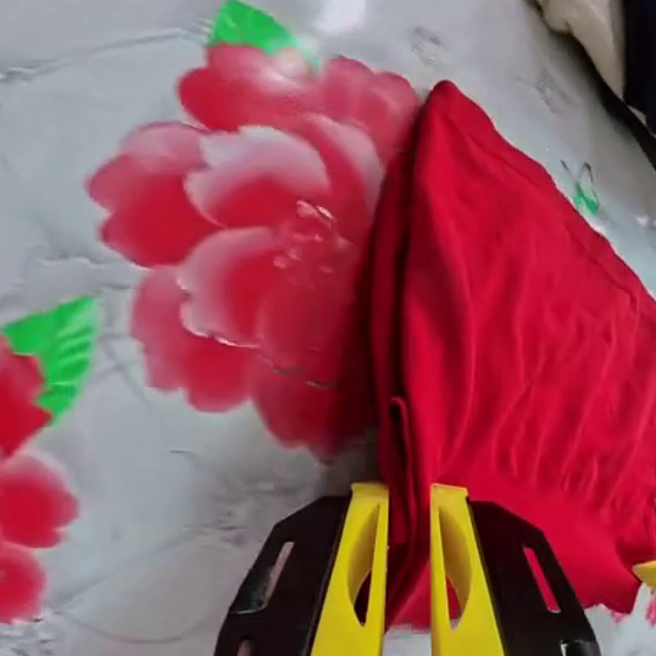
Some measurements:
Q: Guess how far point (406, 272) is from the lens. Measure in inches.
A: Around 8.0 in
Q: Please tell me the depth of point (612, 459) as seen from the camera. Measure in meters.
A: Around 0.270 m
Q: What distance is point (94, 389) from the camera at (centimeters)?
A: Around 16.3 cm
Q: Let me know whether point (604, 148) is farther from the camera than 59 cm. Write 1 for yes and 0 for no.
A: 0
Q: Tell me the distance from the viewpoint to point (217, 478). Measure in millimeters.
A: Around 178 mm
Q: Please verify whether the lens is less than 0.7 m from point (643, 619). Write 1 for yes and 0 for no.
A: 1
